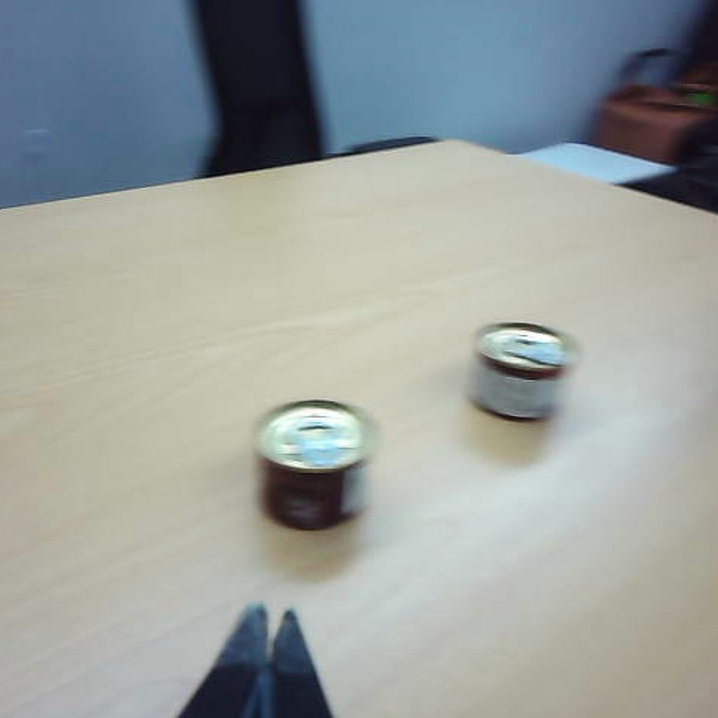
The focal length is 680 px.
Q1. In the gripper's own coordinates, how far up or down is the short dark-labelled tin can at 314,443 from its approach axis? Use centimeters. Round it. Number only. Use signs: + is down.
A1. 11

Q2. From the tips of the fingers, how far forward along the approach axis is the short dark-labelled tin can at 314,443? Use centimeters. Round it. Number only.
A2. 19

